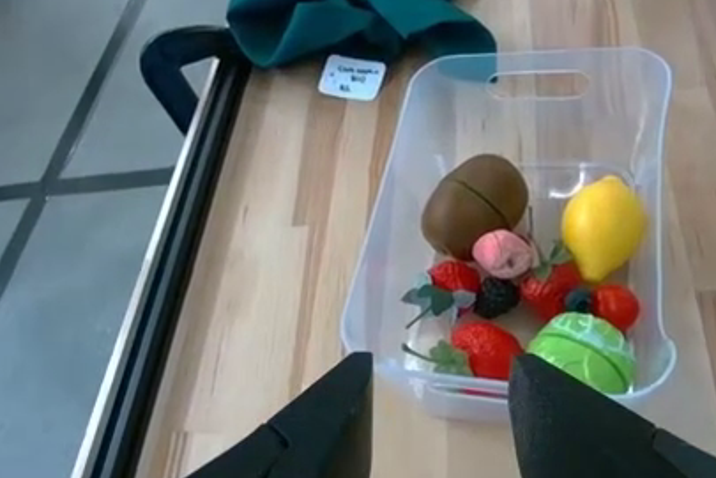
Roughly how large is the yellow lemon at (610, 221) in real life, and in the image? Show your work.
Physical span ≈ 4.6 cm
Opposite edges: (568, 249), (642, 202)
Span in the image = √((642 - 568)² + (249 - 202)²) = 88 px
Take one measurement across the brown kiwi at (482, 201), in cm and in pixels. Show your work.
Physical span ≈ 6.6 cm
Opposite edges: (423, 235), (524, 178)
Span in the image = √((524 - 423)² + (235 - 178)²) = 116 px
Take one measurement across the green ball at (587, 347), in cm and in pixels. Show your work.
Physical span ≈ 4.2 cm
Opposite edges: (546, 325), (633, 373)
Span in the image = √((633 - 546)² + (373 - 325)²) = 99 px
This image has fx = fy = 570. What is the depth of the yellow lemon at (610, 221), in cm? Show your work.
Distance from the camera = focal length × physical span / span in the image = 570 × 4.6 / 88 = 29.8 cm
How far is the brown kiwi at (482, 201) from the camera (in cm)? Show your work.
Distance from the camera = focal length × physical span / span in the image = 570 × 6.6 / 116 = 32.4 cm
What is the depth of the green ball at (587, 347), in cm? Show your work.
Distance from the camera = focal length × physical span / span in the image = 570 × 4.2 / 99 = 24.2 cm
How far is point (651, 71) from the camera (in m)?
0.318
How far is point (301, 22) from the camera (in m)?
0.440
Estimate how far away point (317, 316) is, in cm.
35.8
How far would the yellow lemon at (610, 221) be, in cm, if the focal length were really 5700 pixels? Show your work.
Distance from the camera = focal length × physical span / span in the image = 5700 × 4.6 / 88 = 298.0 cm
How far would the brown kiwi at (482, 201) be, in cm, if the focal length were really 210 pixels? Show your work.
Distance from the camera = focal length × physical span / span in the image = 210 × 6.6 / 116 = 11.9 cm
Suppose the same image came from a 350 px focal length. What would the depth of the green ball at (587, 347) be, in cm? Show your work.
Distance from the camera = focal length × physical span / span in the image = 350 × 4.2 / 99 = 14.8 cm
